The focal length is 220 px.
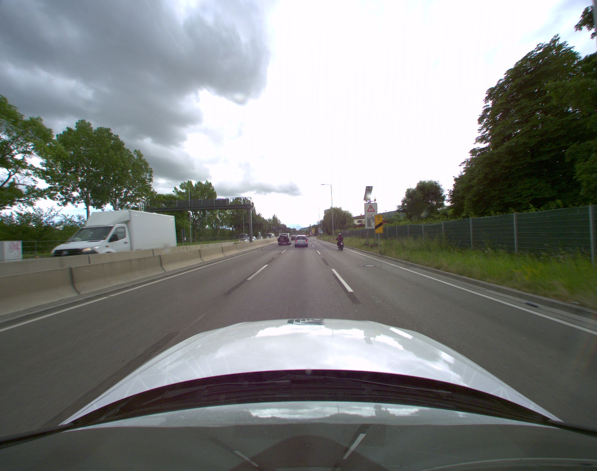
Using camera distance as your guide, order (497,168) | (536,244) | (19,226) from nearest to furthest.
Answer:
(536,244) < (497,168) < (19,226)

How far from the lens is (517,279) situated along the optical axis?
19.2 feet

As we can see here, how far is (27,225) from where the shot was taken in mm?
25651

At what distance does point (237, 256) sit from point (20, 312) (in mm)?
13034

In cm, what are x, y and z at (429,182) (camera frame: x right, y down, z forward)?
(1743, -696, 3068)

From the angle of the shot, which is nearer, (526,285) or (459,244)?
(526,285)

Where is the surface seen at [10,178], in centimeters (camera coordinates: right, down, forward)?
(-2922, -548, 2238)

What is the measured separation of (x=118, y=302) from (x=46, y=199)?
30839 millimetres

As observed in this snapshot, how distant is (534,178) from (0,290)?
22.8 meters

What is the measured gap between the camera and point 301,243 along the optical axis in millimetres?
28472

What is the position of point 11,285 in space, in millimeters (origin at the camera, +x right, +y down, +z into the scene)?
(-6002, 1057, 4612)

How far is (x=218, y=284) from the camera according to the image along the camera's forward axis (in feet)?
23.1

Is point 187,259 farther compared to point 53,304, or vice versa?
point 187,259

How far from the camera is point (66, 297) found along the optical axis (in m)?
5.47

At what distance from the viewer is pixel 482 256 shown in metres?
9.80

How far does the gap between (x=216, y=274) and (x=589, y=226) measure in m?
12.7

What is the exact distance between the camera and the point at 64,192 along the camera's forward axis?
29002 millimetres

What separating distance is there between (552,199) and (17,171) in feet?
146

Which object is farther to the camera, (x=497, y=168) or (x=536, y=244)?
(x=497, y=168)

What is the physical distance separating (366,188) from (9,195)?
34630 mm

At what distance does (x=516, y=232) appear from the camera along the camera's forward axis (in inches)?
373

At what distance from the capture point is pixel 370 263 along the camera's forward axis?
11792mm

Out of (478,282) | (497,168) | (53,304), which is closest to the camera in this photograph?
(53,304)
